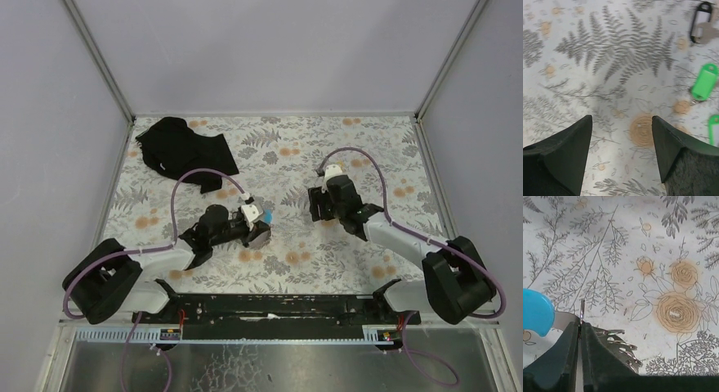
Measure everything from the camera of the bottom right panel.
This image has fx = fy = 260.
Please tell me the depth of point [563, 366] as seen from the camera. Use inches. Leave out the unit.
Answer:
3.2
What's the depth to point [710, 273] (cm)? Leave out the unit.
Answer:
26.6
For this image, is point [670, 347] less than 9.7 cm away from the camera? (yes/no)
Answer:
no
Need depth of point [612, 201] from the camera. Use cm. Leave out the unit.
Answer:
28.6
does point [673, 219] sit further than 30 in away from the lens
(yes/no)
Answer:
no
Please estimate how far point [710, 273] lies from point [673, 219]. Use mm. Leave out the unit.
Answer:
71
